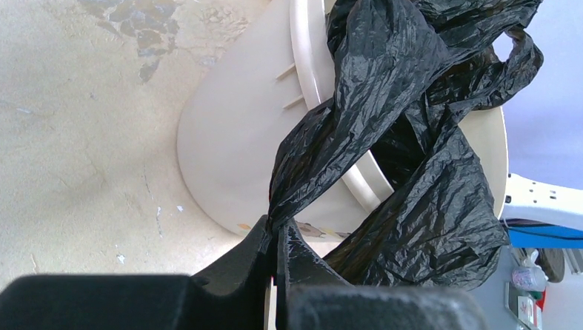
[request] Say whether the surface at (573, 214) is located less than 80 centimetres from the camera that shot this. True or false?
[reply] True.
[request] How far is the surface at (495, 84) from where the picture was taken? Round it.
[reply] Roughly 24 centimetres.
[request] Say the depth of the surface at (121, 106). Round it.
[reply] Roughly 32 centimetres.
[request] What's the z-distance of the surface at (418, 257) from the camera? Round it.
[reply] Roughly 14 centimetres.
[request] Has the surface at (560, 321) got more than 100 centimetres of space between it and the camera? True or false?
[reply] True.
